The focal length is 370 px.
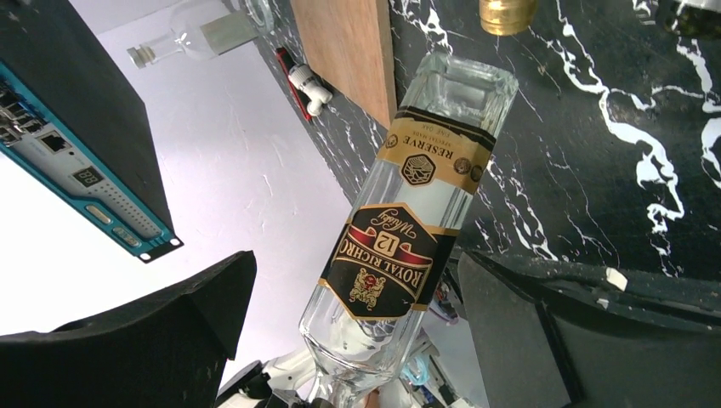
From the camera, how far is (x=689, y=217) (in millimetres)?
213

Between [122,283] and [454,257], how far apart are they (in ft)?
2.397

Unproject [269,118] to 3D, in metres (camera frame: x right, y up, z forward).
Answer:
(-0.225, 0.220, 0.909)

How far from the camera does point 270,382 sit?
1.968 ft

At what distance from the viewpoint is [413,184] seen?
0.191 m

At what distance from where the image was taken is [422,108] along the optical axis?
196mm

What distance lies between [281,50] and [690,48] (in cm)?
64.3

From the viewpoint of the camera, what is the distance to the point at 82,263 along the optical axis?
2.606 ft

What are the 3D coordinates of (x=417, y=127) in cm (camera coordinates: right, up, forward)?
(3.0, 4.2, 19.4)

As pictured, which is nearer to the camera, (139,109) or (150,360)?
(150,360)

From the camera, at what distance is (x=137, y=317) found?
77mm

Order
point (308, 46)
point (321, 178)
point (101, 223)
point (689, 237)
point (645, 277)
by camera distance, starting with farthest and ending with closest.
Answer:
point (321, 178)
point (308, 46)
point (101, 223)
point (645, 277)
point (689, 237)

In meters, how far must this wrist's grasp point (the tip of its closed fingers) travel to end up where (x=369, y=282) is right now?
0.045

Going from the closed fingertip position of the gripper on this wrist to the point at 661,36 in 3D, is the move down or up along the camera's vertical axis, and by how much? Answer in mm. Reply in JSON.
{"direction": "up", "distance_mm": 103}

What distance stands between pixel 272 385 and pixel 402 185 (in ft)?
1.743

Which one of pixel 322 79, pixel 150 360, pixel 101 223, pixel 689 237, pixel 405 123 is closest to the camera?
pixel 150 360

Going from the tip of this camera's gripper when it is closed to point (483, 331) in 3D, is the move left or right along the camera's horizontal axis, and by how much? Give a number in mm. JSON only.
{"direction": "right", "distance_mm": 41}

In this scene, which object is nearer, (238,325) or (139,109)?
(238,325)

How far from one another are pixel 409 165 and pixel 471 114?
0.139 feet

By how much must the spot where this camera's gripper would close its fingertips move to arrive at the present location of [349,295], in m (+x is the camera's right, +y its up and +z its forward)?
(-0.004, -0.026, 0.043)

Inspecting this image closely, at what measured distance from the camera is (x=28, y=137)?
25.3 centimetres

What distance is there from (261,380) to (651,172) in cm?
57.9

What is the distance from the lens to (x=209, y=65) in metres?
0.871

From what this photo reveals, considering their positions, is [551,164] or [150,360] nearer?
[150,360]

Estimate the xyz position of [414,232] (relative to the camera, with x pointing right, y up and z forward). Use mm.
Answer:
(27, -13, 189)

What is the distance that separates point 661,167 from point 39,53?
437mm

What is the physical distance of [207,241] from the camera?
870 millimetres
